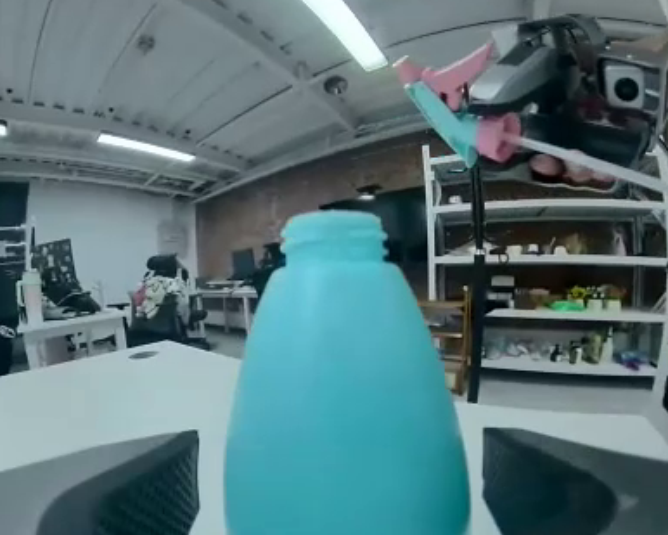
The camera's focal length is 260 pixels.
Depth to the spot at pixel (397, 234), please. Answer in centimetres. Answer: 297.3
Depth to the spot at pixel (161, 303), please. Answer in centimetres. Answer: 213.8
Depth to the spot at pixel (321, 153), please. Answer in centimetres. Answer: 392.8
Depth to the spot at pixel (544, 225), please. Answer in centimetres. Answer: 242.8
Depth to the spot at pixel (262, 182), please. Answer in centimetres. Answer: 475.5
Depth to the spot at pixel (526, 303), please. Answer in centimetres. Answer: 216.0
